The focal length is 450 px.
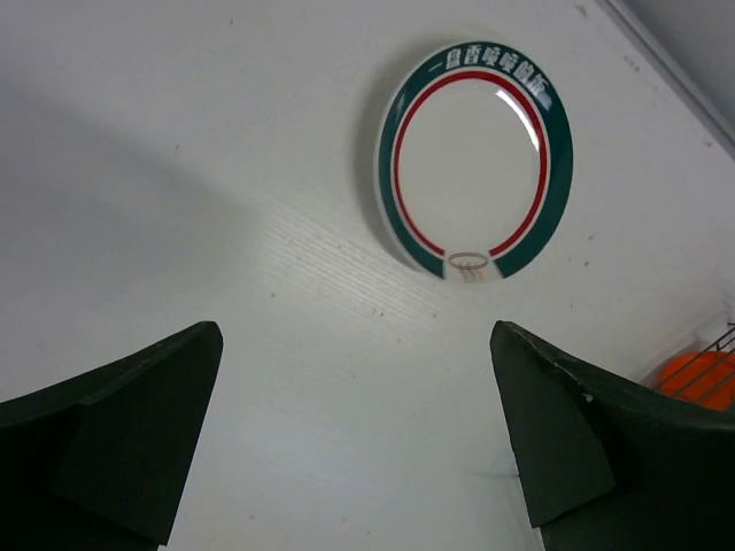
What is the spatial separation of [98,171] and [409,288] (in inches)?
9.48

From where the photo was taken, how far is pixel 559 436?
0.095 meters

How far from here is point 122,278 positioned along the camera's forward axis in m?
0.296

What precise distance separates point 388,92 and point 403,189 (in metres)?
0.075

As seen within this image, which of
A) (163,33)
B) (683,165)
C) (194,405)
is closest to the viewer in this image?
(194,405)

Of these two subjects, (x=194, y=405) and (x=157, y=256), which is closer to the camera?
(x=194, y=405)

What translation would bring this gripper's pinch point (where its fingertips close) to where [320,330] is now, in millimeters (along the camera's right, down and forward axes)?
(-31, 26, 207)

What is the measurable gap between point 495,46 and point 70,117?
307mm

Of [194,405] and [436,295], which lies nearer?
[194,405]

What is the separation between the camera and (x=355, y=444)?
0.385 m

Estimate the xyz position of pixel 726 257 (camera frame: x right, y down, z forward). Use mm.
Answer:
(444, -22, 543)

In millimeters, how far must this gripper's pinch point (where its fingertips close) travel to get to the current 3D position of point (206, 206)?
202

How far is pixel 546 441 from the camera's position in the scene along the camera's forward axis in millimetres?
103

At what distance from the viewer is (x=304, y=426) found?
36.4cm

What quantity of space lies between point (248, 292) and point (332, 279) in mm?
65

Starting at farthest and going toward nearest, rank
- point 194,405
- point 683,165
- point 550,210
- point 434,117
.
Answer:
1. point 683,165
2. point 550,210
3. point 434,117
4. point 194,405

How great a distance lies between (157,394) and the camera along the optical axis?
0.347 ft

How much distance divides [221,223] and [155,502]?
235 millimetres

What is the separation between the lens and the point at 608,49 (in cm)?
42.0

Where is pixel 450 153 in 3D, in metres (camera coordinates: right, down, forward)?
(0.069, -0.102, 0.370)

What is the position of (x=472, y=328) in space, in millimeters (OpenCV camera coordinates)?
(97, 49, 411)

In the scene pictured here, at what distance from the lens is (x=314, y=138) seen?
329 millimetres

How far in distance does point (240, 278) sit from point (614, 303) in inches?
15.41

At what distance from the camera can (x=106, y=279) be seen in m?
0.293

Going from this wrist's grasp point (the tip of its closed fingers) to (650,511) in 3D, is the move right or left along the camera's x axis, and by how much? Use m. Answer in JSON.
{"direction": "right", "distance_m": 0.049}

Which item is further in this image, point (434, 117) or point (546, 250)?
point (546, 250)

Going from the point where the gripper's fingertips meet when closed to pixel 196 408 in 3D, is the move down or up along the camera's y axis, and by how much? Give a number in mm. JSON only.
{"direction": "down", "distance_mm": 22}
